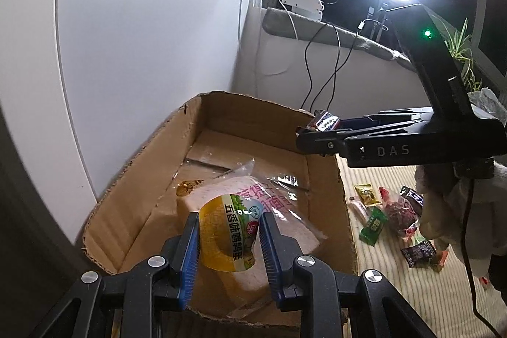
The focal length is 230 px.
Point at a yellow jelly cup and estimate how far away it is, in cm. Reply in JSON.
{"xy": [228, 236], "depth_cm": 10.6}
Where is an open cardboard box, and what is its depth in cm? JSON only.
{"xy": [162, 155], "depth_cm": 21.3}
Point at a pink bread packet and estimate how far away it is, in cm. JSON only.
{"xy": [272, 203], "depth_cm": 17.5}
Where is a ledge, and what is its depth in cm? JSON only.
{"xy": [328, 30], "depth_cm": 52.5}
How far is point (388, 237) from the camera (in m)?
0.219
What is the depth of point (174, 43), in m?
0.205
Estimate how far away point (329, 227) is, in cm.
17.5
